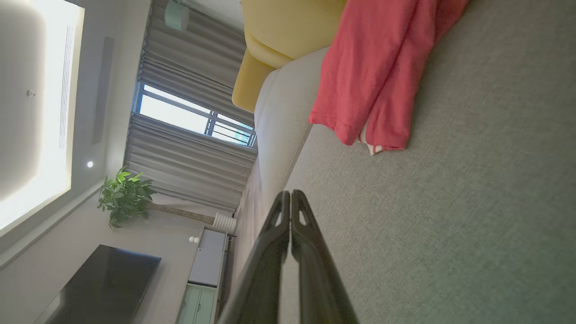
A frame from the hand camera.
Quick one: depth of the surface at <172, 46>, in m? Estimated at 3.080 m.
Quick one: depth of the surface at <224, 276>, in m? Estimated at 2.913 m.
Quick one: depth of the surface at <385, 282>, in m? Estimated at 0.158 m.
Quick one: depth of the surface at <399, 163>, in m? Estimated at 0.177 m.
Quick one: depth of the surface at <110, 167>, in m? Estimated at 3.578 m.
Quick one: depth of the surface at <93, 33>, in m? Estimated at 2.446 m.
